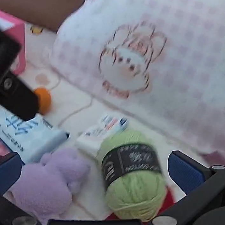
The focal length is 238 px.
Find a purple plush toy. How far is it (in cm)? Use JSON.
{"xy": [49, 182], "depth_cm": 26.2}
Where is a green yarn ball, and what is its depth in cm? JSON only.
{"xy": [131, 176], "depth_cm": 24.1}
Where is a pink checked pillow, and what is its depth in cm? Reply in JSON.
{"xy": [208, 45], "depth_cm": 34.7}
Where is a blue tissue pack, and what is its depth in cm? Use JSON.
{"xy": [30, 134], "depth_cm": 33.5}
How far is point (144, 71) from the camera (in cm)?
38.6
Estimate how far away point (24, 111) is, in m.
0.142
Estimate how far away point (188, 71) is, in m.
0.360
